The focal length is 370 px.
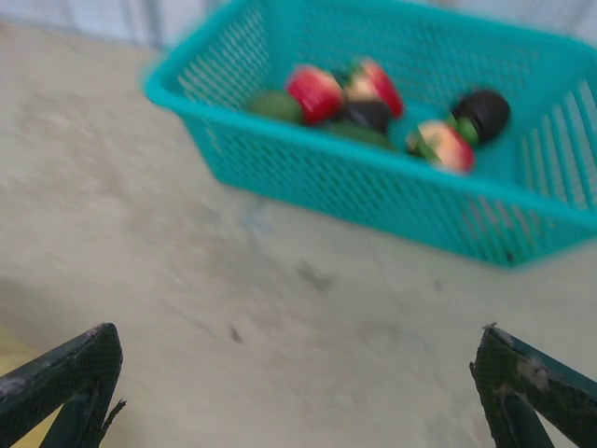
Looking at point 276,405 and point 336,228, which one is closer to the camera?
point 276,405

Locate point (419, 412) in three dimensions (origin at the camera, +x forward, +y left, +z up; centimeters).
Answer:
(23.4, -7.9, -12.2)

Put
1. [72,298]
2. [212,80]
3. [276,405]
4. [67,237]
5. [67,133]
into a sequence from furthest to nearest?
[67,133] → [212,80] → [67,237] → [72,298] → [276,405]

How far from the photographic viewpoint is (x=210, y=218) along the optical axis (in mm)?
314

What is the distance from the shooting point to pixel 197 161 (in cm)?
35.7

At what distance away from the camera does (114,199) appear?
31.8 centimetres

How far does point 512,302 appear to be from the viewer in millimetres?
290

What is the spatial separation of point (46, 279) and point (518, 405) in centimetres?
29.8

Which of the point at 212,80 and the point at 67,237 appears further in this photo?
the point at 212,80

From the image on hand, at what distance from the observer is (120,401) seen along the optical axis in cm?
22.2

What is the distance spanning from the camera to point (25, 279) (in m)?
0.265

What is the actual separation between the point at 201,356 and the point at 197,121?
6.29 inches

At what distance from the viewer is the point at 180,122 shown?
0.390 m

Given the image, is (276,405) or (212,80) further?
(212,80)

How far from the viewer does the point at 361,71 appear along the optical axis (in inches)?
15.06

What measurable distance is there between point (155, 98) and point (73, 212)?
0.135 meters

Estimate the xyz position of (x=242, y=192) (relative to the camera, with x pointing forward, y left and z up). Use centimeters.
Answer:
(33.5, 4.9, 2.6)

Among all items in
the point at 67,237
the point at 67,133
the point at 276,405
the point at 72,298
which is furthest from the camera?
the point at 67,133

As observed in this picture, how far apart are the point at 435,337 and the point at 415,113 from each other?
273 millimetres

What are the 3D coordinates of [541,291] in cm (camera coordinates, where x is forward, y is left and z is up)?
(29.9, -20.1, -5.7)

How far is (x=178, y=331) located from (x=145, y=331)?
22 millimetres

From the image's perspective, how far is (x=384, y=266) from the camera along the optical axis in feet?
0.985

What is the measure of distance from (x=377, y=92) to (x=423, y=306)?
0.723 feet
